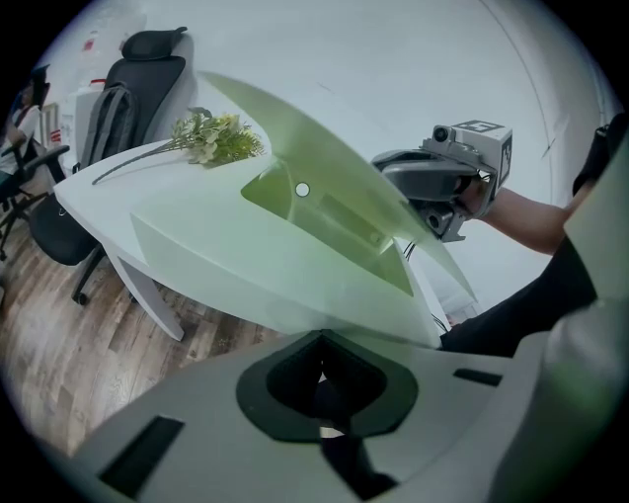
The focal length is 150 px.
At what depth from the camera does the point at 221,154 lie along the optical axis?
0.24 meters

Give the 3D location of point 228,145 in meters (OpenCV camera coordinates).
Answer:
(-0.170, -0.210, 0.237)

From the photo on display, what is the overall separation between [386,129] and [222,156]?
1.928 feet

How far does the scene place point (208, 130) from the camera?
205mm

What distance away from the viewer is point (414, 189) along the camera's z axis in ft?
0.35

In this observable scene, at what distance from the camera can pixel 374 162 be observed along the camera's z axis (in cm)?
11.8

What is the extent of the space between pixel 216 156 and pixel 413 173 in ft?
1.05

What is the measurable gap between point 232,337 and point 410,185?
849 millimetres

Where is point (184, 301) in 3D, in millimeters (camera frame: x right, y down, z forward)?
(-646, 248, 582)

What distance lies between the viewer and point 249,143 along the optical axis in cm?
26.9

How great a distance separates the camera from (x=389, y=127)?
45.0 cm

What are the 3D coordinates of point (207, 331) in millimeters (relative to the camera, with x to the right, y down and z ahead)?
(-505, 377, 569)

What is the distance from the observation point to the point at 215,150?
21.8cm

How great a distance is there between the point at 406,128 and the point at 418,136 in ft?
0.21

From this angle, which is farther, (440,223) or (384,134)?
(384,134)

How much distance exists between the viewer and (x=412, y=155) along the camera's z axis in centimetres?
13.6

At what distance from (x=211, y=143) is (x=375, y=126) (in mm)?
567

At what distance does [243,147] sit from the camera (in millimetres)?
265

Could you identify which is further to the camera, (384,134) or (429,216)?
(384,134)

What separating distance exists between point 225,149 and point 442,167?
0.34 meters
